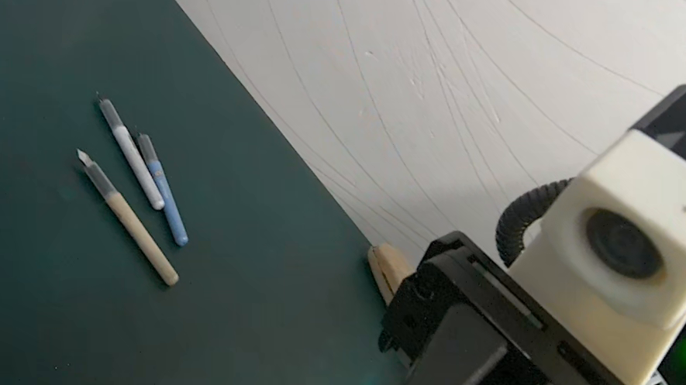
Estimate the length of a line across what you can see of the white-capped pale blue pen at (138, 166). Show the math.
Actual size ≈ 11.4 cm
Edges: (102, 98), (161, 208)
Size in pixels = sqrt((161 - 102)^2 + (208 - 98)^2) = 125 px
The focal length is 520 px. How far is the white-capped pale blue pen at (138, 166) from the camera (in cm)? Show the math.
Distance from the camera = focal length * actual size / size in pixels = 520 * 11.4 / 125 = 47.4 cm
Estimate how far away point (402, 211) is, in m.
0.755
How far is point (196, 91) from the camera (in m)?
0.628
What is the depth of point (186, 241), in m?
0.438
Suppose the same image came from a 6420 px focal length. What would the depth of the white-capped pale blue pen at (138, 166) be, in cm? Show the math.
Distance from the camera = focal length * actual size / size in pixels = 6420 * 11.4 / 125 = 585.5 cm
